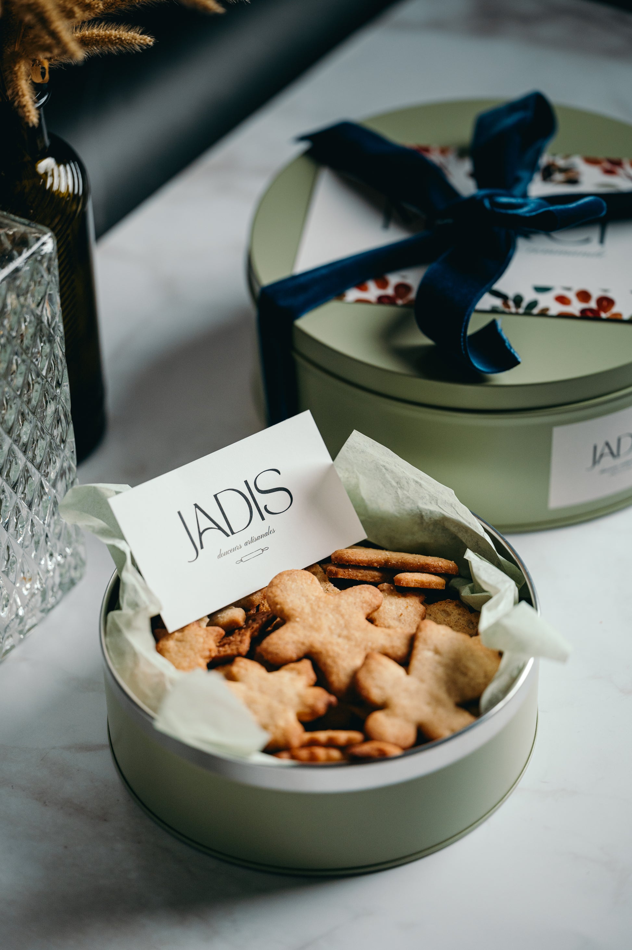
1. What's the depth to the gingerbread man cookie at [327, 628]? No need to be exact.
Looks like 57 centimeters.
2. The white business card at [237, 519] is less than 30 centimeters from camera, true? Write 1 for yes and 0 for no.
0
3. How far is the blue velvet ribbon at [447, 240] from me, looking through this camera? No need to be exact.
I'd estimate 73 centimeters.
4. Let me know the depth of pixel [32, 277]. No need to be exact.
Maybe 60 centimeters.
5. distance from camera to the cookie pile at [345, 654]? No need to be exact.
Roughly 56 centimeters from the viewpoint.
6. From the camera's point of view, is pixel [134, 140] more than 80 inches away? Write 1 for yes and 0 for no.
0
